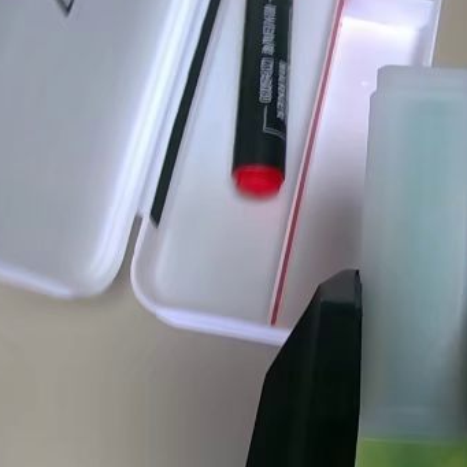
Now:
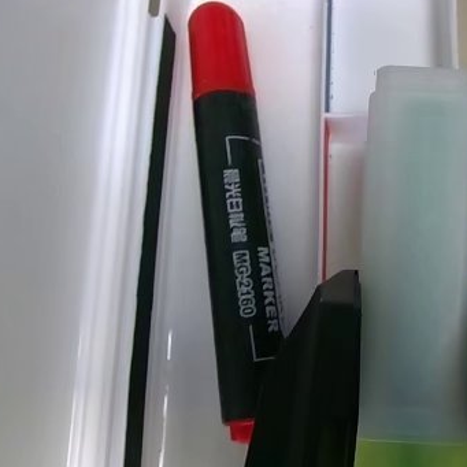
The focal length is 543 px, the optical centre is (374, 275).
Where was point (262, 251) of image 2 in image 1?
[281, 66]
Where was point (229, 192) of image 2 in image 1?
[266, 21]
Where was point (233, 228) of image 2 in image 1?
[264, 44]
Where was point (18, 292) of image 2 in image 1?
[120, 32]
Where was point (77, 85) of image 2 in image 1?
out of view
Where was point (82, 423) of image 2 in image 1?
[136, 145]
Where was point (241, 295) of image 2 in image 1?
[262, 88]
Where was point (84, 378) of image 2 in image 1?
[143, 116]
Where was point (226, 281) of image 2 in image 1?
[253, 77]
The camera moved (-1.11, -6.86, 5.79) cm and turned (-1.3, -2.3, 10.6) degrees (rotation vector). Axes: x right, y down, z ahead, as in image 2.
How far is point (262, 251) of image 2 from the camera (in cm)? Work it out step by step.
Match in image 1: (281, 66)
Lens distortion: small
Without the rotation = (281, 66) rotated by (1.3, 2.3, -10.6) degrees = (265, 72)
Disparity in y = 72 − 251 = -179 px
Pixels from centre = 72 − 275 = -203 px
Depth = (focal length × move down − pixels from centre × move ahead) / disparity = (543 × (-6.86) − (-203) × 5.79) / (-179) = (-3724.98 − (-1175.37)) / (-179) = -2549.61 / (-179) = 14.2 cm
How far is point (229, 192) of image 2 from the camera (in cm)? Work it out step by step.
Match in image 1: (266, 21)
Lens distortion: small
Without the rotation = (266, 21) rotated by (1.3, 2.3, -10.6) degrees = (241, 31)
Disparity in y = 31 − 192 = -161 px
Pixels from centre = 31 − 275 = -244 px
Depth = (focal length × move down − pixels from centre × move ahead) / disparity = (543 × (-6.86) − (-244) × 5.79) / (-161) = (-3724.98 − (-1412.76)) / (-161) = -2312.22 / (-161) = 14.4 cm
